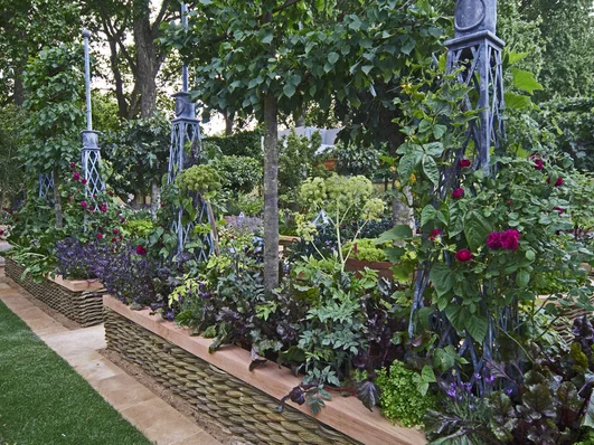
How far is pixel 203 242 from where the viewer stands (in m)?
3.50

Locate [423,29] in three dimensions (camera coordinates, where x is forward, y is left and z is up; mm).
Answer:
(2047, -590, 901)

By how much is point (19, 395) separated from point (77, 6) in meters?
10.5

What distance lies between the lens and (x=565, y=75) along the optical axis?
13.3 meters

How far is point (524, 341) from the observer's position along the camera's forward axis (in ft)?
5.70

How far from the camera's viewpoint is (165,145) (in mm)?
9204

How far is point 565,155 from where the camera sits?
1.71m

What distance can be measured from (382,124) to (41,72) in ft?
15.7

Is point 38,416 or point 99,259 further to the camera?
point 99,259

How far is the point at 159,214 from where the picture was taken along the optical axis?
142 inches

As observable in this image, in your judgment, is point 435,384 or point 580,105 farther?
point 580,105

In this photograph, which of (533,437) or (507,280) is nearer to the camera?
(533,437)

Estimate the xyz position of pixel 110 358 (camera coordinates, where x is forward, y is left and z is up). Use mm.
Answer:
(3506, 1479, -1076)

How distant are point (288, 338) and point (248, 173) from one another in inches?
450

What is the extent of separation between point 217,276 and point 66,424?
1.16m

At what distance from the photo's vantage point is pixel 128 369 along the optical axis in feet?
10.7

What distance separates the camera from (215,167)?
3.60 metres

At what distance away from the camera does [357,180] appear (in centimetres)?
257

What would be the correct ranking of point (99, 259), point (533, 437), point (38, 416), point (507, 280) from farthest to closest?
1. point (99, 259)
2. point (38, 416)
3. point (507, 280)
4. point (533, 437)

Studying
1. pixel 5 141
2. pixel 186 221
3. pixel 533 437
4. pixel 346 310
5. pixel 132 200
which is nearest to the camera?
pixel 533 437

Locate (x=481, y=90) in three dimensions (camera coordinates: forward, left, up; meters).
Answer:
(1.63, -0.69, 0.49)

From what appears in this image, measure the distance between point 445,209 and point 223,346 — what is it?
1.47 m

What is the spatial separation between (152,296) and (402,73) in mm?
2290
